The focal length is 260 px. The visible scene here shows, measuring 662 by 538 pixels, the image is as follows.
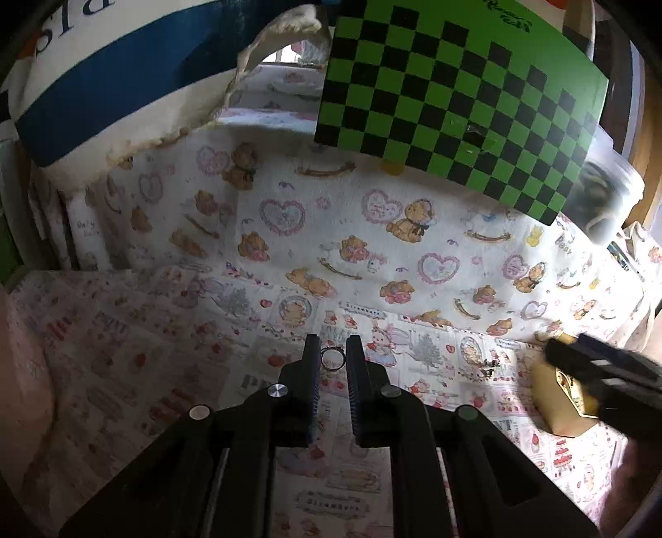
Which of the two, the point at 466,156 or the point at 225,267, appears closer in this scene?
the point at 466,156

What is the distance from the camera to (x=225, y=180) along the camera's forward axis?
176mm

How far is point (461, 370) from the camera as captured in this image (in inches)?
7.80

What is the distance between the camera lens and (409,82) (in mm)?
97

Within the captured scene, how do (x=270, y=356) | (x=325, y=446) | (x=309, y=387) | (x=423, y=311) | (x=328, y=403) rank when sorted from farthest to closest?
(x=423, y=311) > (x=270, y=356) > (x=328, y=403) > (x=325, y=446) > (x=309, y=387)

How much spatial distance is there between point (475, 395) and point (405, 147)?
0.204 m

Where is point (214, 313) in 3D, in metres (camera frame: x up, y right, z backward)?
(-0.031, -0.097, -0.199)

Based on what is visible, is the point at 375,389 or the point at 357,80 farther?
the point at 357,80

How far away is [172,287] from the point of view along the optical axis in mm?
213

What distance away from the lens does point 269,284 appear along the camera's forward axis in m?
0.236

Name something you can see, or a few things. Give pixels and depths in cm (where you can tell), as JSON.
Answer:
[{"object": "box", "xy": [554, 397]}, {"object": "small dark ring", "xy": [333, 358]}, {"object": "striped bag", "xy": [103, 83]}, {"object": "cloth-covered step", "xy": [331, 232], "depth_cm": 19.2}]

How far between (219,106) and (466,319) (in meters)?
0.285

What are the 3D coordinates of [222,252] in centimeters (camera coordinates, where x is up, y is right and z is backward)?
(2.2, -10.0, -22.4)

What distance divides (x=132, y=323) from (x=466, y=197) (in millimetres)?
290

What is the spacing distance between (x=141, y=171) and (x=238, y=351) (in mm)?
182

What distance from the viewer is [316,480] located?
0.381 feet

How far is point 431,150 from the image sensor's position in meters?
0.121

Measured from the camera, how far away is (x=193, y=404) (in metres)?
0.137
